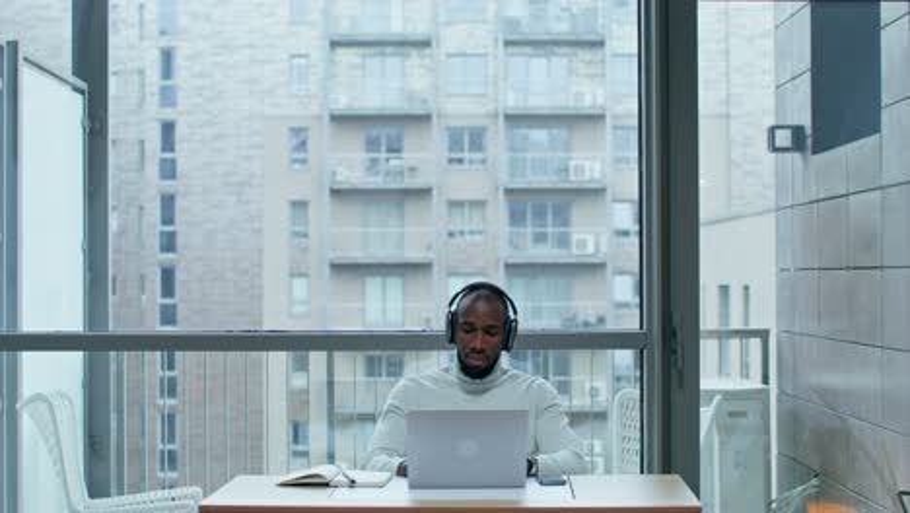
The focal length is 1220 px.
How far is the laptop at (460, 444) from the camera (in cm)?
285.7
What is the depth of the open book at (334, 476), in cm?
298.6
